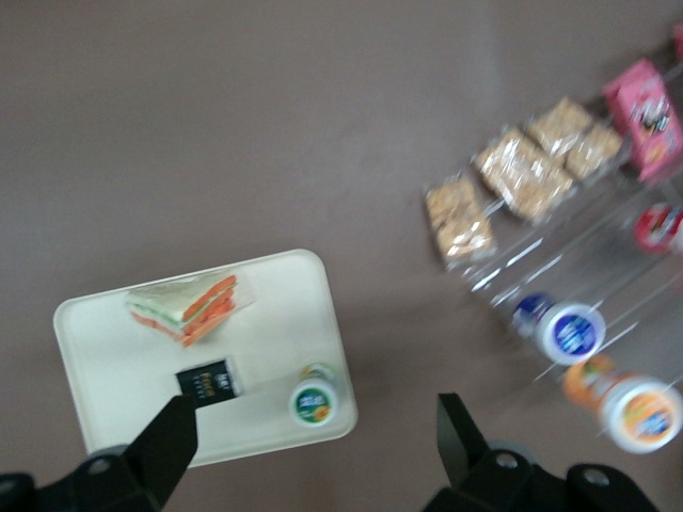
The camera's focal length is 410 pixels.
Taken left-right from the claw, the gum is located 3.0 centimeters left.
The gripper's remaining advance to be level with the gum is 31.2 centimeters.
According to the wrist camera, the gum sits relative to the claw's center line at 15.8 centimeters down.
